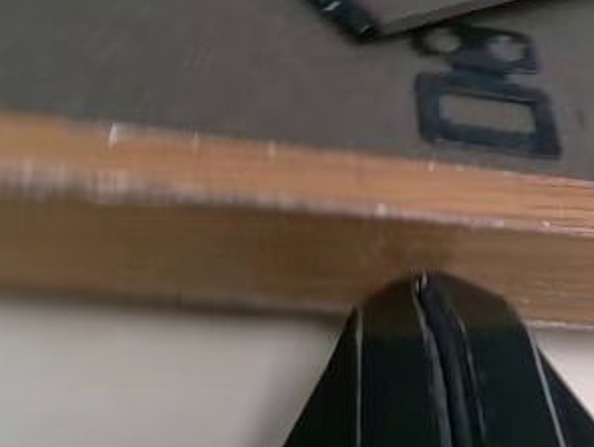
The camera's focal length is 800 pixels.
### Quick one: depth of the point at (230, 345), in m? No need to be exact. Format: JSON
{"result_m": 0.11}

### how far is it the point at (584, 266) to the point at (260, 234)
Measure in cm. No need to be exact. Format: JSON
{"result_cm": 4}

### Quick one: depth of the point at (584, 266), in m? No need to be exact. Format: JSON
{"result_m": 0.10}

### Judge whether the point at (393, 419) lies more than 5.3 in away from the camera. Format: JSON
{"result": false}

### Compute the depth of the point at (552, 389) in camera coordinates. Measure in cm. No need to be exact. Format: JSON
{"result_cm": 7}

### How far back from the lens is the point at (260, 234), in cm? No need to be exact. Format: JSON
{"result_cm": 9}

